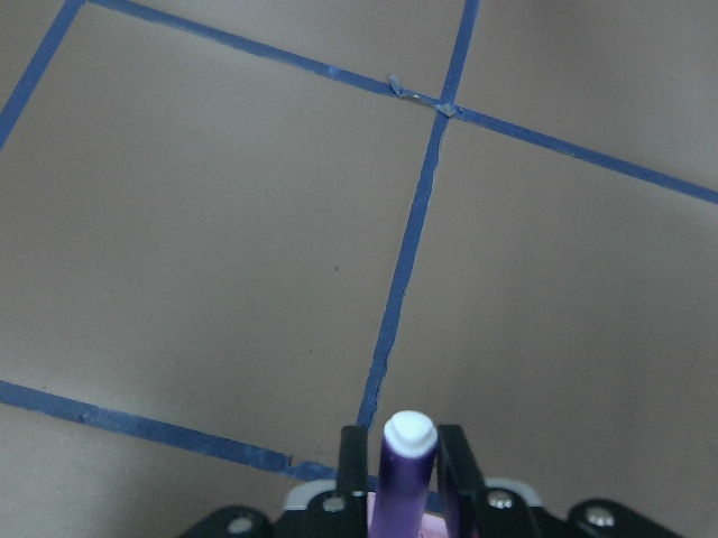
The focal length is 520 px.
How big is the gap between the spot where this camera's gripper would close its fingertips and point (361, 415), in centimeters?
12.8

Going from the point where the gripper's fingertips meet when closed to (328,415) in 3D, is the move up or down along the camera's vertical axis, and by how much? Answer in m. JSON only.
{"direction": "down", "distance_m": 0.021}

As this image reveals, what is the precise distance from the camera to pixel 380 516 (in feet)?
0.539

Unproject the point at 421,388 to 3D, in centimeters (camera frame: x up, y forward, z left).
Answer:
(-6.7, 29.5, -3.4)

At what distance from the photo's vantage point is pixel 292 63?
34.2 cm

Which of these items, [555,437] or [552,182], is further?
[552,182]

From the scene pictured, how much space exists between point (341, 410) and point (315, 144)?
0.164 meters

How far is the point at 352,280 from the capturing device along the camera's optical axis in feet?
1.008

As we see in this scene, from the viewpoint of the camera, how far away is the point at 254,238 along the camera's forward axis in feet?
1.001

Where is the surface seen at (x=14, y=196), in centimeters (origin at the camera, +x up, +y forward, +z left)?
(4.2, 29.1, 19.5)

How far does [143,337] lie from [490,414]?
0.198 meters

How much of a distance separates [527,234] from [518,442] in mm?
128

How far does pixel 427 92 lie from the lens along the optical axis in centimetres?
35.3

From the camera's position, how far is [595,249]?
1.110 feet

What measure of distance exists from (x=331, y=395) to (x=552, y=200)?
19.2 cm

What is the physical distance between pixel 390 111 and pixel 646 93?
19.6 cm

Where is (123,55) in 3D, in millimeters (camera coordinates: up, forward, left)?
(135, 326, 149)

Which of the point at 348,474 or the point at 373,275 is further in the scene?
the point at 373,275

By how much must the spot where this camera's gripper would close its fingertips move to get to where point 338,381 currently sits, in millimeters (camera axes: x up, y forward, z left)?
(-4, 129, 26)

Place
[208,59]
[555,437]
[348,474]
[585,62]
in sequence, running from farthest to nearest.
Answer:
[585,62], [208,59], [555,437], [348,474]

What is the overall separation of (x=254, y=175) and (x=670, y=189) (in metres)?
0.284

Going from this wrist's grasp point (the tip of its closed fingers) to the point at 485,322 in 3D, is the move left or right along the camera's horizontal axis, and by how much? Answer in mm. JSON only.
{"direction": "right", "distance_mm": 62}

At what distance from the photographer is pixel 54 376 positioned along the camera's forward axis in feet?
0.881

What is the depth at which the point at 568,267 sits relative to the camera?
0.332 m

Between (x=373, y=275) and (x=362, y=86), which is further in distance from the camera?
(x=362, y=86)

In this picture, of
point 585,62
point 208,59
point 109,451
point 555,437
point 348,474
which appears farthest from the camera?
point 585,62

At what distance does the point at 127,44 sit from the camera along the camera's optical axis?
0.328m
